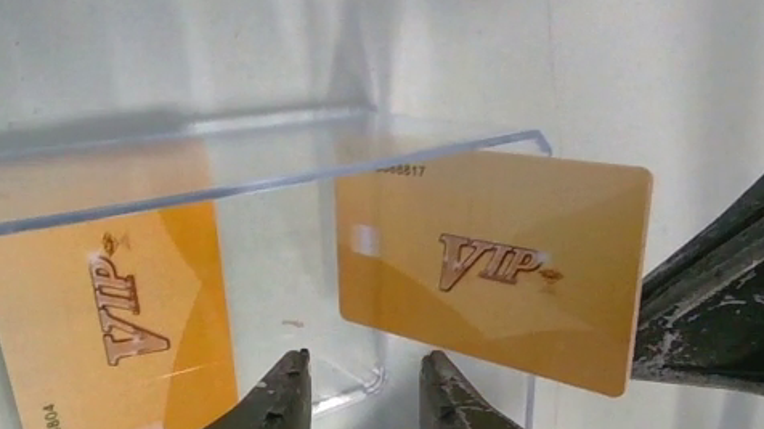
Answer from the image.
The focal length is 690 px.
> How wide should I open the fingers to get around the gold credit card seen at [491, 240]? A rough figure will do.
The gold credit card seen at [491, 240]: about 5 centimeters.
